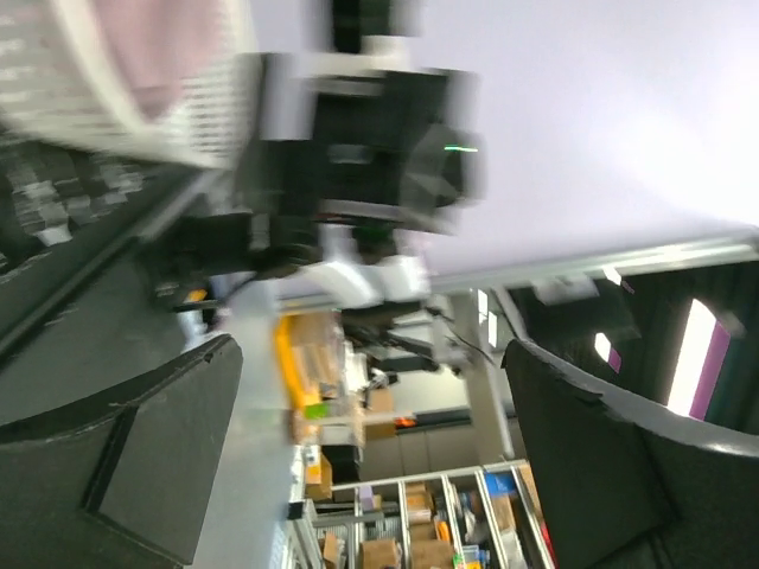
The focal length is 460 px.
The distance from the fingertips to the white basket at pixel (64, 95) is 21.6cm.
Compared with the jaws, the pink cloth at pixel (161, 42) is off to the left.
In camera coordinates, the pink cloth has a depth of 34.2cm.
